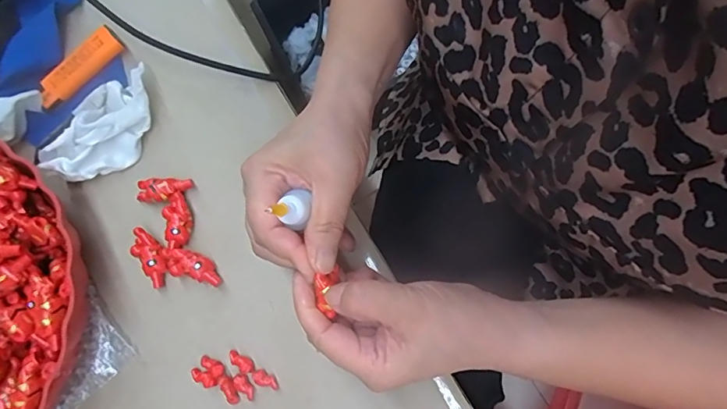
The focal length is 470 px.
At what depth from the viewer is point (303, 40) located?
1.165 meters

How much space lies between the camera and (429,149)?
0.409m

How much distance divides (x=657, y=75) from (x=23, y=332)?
1.192 feet

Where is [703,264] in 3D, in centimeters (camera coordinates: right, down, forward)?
(15.4, 2.7, 21.5)

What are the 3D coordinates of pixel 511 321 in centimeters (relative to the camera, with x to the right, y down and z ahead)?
(8.2, 6.5, 26.3)

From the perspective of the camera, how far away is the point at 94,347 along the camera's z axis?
31.8cm

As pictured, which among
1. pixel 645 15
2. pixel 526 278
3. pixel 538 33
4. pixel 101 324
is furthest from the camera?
pixel 526 278

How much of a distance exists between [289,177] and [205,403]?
0.160m

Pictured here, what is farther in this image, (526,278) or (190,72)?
(526,278)

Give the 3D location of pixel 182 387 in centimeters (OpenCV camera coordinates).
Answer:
(-12.0, 12.1, 31.3)

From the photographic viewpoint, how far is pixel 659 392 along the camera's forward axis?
264 mm

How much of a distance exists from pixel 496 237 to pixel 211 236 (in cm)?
24.6

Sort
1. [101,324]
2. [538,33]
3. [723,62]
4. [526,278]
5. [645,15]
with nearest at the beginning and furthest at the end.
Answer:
[723,62], [645,15], [538,33], [101,324], [526,278]

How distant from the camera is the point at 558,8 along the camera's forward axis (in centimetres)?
21.7

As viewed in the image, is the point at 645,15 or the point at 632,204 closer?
the point at 645,15

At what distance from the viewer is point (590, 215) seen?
0.820ft

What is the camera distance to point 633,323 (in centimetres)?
26.8

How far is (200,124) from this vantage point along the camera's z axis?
35.9 centimetres

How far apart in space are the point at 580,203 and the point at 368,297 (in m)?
0.122

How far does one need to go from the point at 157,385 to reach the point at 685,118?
1.084 feet

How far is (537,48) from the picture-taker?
23.2cm

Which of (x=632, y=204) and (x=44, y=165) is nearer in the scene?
(x=632, y=204)

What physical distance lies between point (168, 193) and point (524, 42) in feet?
0.821
